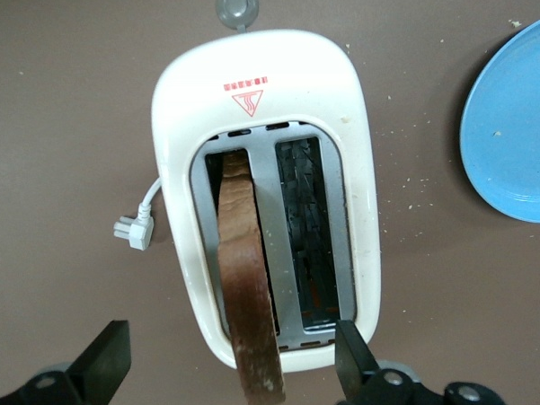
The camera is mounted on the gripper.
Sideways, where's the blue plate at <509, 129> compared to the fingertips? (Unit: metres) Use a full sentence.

Measured sideways from the fingers, the position of the blue plate at <509, 129> is 0.259 metres right.

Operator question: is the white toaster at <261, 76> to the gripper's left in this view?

no

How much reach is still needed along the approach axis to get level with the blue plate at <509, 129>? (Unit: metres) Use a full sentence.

Counting only the direction the gripper points, the blue plate at <509, 129> is ahead of the jaw tips by 0.186 metres.

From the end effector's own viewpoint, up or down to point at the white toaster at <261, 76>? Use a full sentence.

For pointing at the white toaster at <261, 76>, the required shift in the wrist image is up.

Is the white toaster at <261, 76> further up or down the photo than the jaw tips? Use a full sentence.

The white toaster at <261, 76> is further up in the photo.

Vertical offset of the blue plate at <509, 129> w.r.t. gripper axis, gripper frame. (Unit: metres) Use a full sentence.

The TCP, moving up or down in the tool frame to center on the blue plate at <509, 129>, needs to go 0.112 metres up.

